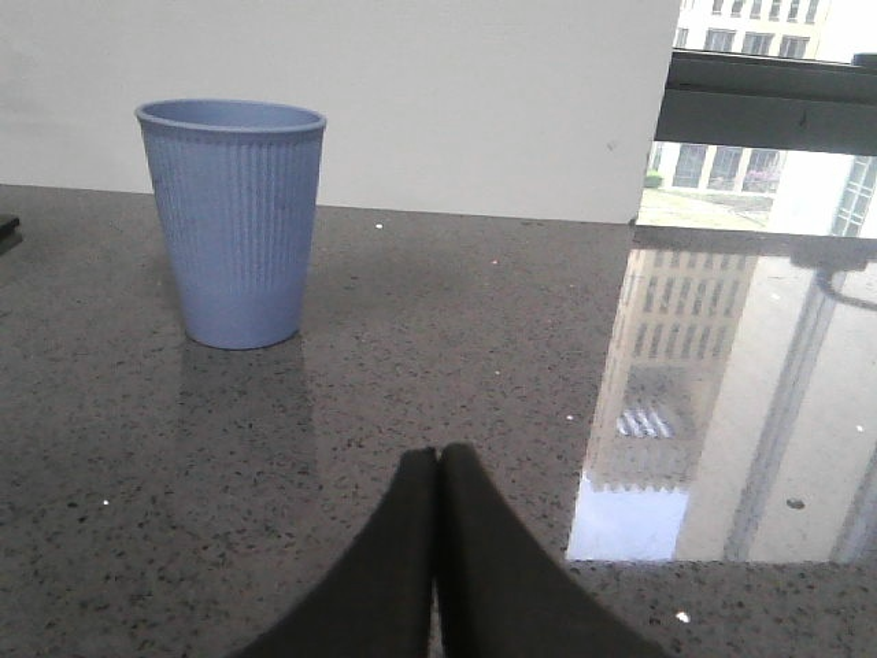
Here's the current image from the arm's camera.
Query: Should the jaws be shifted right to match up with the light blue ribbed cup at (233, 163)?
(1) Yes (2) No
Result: (2) No
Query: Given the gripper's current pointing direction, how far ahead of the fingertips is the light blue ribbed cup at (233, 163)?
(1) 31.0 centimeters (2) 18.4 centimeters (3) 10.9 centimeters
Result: (2) 18.4 centimeters
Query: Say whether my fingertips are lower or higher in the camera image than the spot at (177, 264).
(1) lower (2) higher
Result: (1) lower
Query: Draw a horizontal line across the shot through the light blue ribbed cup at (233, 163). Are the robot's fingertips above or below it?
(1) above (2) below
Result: (2) below
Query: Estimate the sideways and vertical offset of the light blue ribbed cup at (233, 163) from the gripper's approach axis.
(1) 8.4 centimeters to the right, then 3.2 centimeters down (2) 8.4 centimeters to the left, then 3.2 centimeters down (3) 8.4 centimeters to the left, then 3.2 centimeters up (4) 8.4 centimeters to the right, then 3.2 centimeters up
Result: (3) 8.4 centimeters to the left, then 3.2 centimeters up
